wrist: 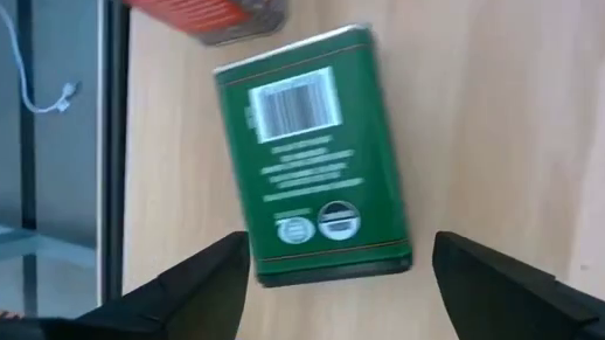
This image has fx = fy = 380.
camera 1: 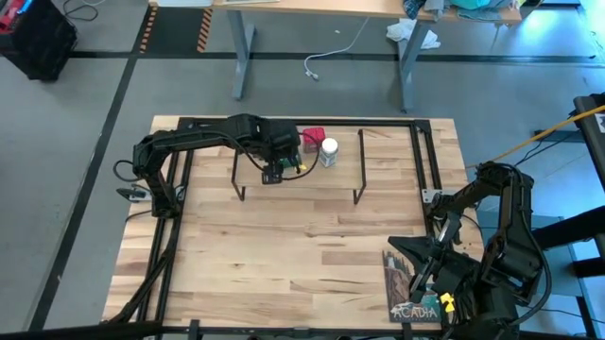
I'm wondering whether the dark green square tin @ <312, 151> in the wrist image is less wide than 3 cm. nope
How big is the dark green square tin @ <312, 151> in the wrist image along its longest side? about 8.1 cm
